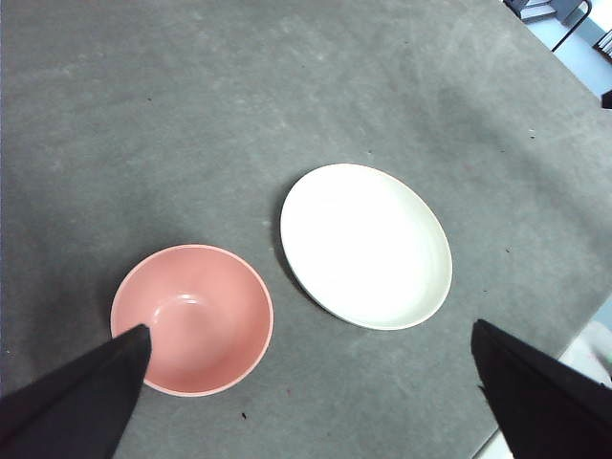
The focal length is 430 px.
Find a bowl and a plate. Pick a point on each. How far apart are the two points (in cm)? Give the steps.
Bowl: at (192, 318), depth ≈ 38.7 cm
Plate: at (365, 245), depth ≈ 49.6 cm
Offset across the image ≈ 17.8 cm
Depth offset = 49.6 - 38.7 = 10.9 cm
Straight-line distance = √(offset across the image² + depth offset²) = √(17.8² + 10.9²) = 20.9 cm
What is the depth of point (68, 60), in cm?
49.2
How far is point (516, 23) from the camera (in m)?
0.946
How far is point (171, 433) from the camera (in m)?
0.345
